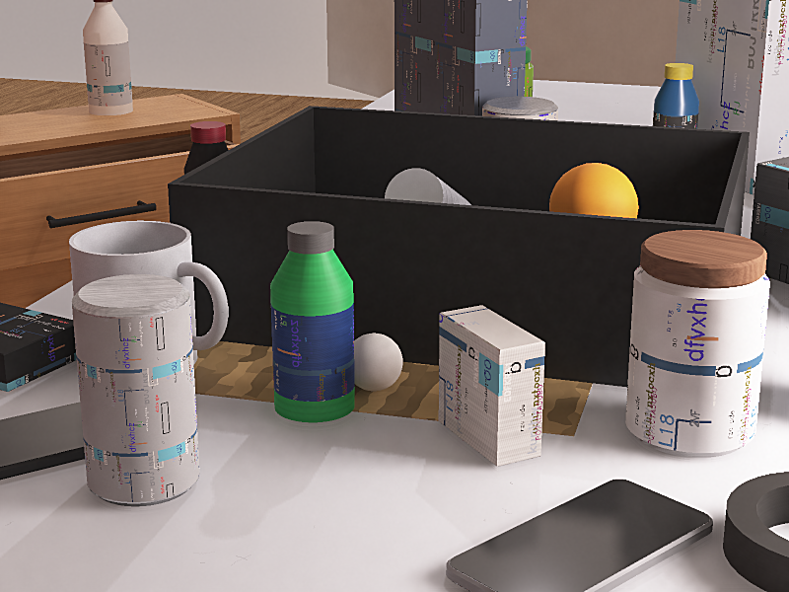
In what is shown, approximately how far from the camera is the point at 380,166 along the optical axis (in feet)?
4.14

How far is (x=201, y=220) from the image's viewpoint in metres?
1.00

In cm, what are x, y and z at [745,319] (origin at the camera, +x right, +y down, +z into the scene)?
(20.9, 1.4, 81.1)

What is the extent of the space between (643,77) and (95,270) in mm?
3908

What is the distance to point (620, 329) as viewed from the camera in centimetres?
93.2

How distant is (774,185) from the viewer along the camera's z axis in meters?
1.15

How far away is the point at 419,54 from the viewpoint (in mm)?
1443

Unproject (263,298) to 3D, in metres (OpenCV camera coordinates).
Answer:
(-0.097, 0.002, 1.006)

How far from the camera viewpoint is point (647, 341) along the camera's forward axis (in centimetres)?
83.2

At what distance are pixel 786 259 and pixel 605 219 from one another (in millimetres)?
308

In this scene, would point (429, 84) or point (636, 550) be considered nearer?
point (636, 550)

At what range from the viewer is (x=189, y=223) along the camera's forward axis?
100.4 centimetres

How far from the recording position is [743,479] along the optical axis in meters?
0.82

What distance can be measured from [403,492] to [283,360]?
13.6 centimetres

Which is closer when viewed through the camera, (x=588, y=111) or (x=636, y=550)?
(x=636, y=550)

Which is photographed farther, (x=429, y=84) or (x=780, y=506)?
(x=429, y=84)

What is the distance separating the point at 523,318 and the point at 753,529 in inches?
11.07
